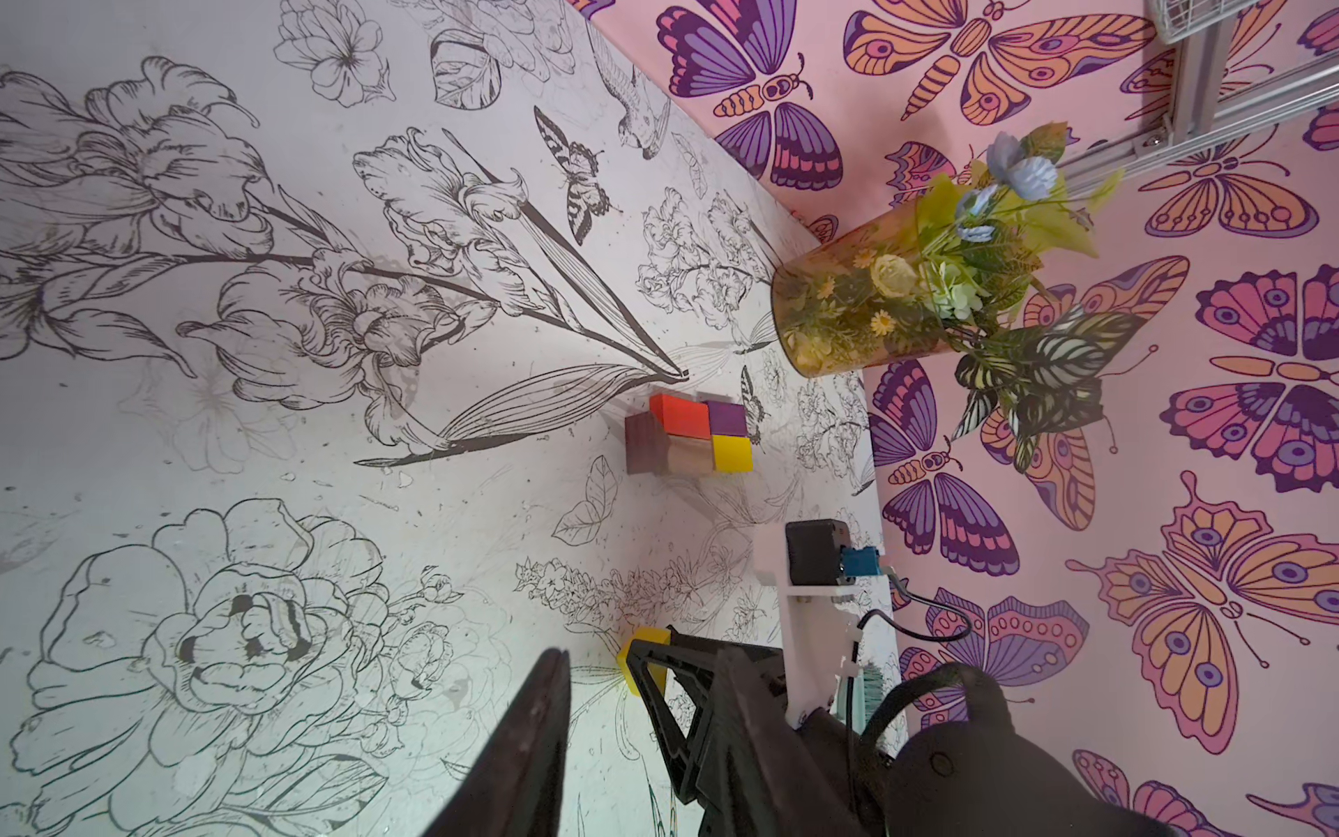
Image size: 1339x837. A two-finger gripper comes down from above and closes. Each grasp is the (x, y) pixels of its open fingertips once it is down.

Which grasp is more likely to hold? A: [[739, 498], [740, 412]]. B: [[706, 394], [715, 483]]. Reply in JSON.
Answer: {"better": "B", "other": "off_balance"}

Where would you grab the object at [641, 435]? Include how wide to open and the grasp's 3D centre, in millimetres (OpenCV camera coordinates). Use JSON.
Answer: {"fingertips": [[686, 393], [695, 488]], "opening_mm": 79, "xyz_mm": [38, 24, 410]}

